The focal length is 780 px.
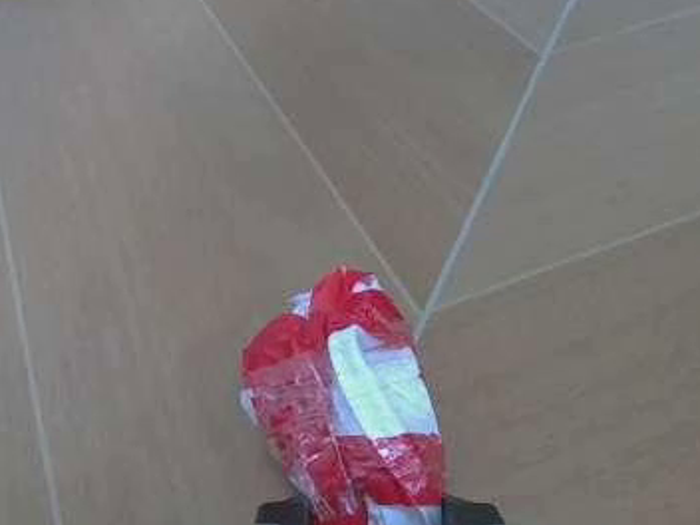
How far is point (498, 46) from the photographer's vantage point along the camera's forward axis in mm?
433

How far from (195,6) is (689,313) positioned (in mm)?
355

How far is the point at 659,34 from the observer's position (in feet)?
1.409

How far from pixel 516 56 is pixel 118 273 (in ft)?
0.782

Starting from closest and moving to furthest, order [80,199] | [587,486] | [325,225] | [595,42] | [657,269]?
[587,486] < [657,269] < [325,225] < [80,199] < [595,42]

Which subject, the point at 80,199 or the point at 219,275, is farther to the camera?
the point at 80,199

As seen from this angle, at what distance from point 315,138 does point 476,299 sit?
13.1cm

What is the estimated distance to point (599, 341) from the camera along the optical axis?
0.274 metres

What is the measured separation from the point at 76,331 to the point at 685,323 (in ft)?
0.741

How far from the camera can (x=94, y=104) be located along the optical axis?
422 mm

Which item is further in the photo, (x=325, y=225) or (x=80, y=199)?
(x=80, y=199)

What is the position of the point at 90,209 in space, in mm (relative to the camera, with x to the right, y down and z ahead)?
(-118, -23, 354)

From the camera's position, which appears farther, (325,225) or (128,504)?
(325,225)

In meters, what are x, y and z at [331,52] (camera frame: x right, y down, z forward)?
(-0.011, -0.114, 0.442)

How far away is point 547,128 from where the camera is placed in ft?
1.224

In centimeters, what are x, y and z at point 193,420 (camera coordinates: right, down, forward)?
(-5.3, 5.4, 26.1)

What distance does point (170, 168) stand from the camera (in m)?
0.374

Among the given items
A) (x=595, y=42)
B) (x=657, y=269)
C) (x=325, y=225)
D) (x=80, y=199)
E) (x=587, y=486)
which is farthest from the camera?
(x=595, y=42)

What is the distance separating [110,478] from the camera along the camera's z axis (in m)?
0.246

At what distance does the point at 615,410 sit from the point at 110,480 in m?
0.166

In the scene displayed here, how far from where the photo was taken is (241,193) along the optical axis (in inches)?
13.91

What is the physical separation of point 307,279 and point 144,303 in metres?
0.065

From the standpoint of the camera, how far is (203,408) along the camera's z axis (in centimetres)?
26.4
